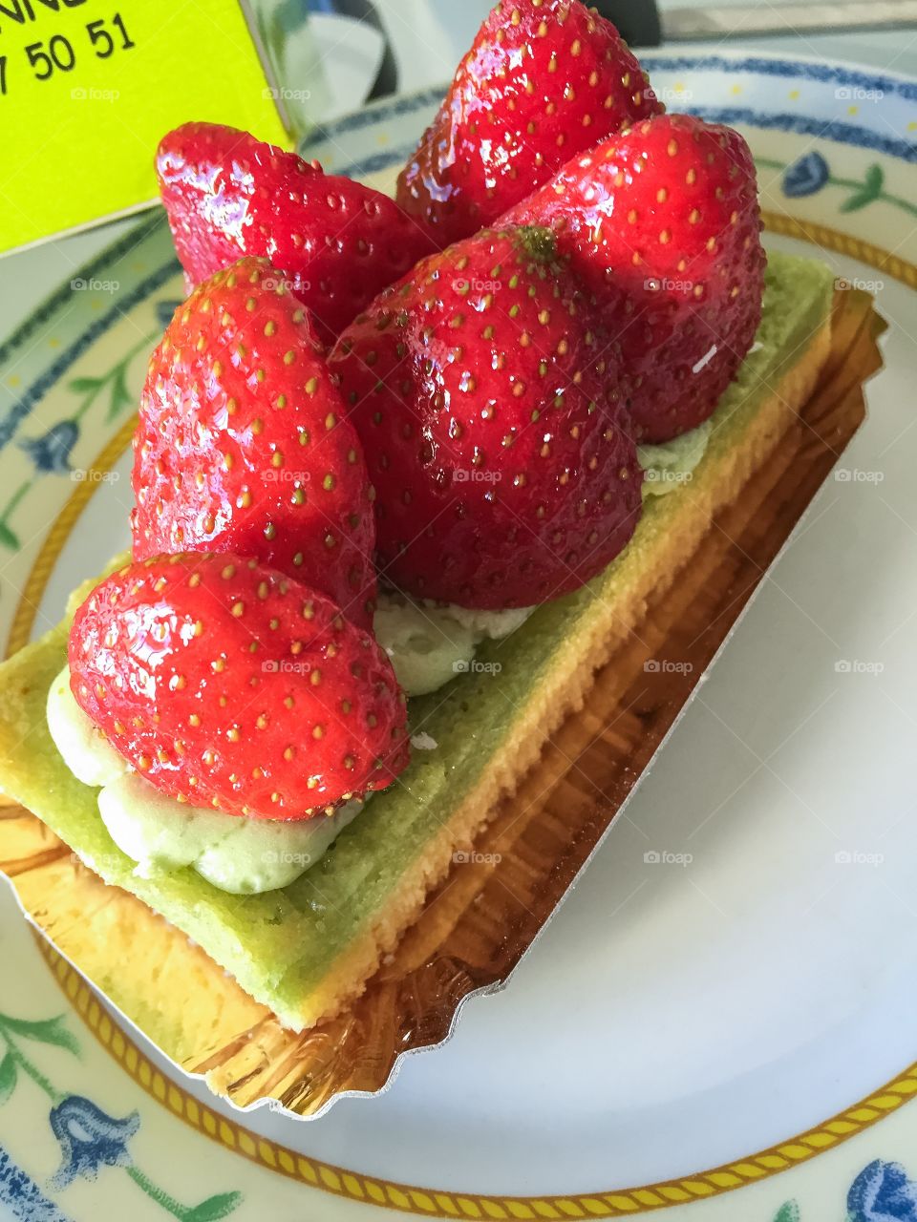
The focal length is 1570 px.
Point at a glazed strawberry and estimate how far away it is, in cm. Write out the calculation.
Location: (489, 427)
Endpoints: (459, 243), (519, 606)
Span in the image = sqrt((519 - 459)^2 + (606 - 243)^2) = 368 px
Actual span: about 3.7 cm
Distance = focal length * actual span / span in the image = 1570 * 3.7 / 368 = 15.8 cm
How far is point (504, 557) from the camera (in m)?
0.164
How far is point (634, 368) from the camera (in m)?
0.171
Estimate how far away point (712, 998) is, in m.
0.177
